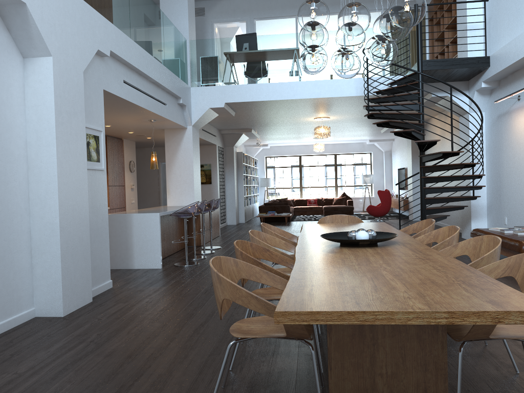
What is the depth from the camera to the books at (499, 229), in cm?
681.9
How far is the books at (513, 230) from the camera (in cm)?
649.6
